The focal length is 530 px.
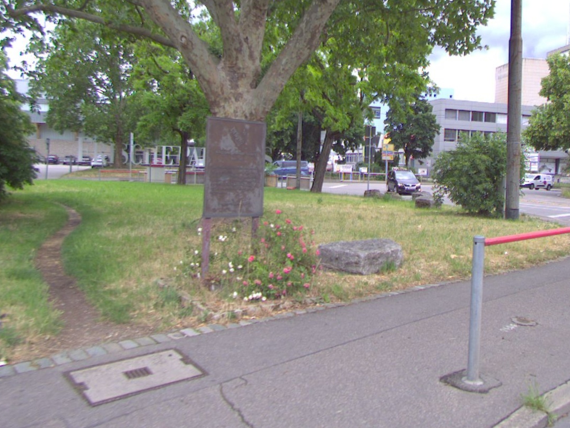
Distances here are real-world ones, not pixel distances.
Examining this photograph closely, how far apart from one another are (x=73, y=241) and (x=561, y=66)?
44.4 meters

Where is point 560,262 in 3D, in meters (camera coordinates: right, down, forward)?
(4.20, 0.71, 7.82)

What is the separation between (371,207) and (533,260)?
10.5 m

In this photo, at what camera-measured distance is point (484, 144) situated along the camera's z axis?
54.6ft

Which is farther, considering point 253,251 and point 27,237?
point 27,237

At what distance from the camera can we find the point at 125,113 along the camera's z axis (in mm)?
50346

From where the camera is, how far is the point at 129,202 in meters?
18.7

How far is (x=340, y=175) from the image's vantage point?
2276 inches

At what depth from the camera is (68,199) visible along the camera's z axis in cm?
1882

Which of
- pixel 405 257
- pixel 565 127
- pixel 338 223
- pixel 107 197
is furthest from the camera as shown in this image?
pixel 565 127

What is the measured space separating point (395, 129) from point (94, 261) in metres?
57.2

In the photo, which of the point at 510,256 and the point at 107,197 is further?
the point at 107,197

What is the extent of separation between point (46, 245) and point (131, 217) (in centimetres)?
403

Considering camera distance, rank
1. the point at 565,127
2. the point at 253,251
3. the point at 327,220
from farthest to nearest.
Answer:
the point at 565,127, the point at 327,220, the point at 253,251

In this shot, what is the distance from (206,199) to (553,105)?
46.4m

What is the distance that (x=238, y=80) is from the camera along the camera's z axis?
369 inches

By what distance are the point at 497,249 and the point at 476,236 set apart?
136 centimetres

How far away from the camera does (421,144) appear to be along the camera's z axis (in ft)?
198

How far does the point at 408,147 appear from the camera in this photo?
6263cm

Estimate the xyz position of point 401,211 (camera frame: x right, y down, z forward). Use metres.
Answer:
(3.87, -0.10, 17.22)

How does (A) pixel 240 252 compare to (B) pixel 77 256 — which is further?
(B) pixel 77 256

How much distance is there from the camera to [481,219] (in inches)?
538

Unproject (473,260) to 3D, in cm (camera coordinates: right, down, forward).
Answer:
(263, 63, 720)
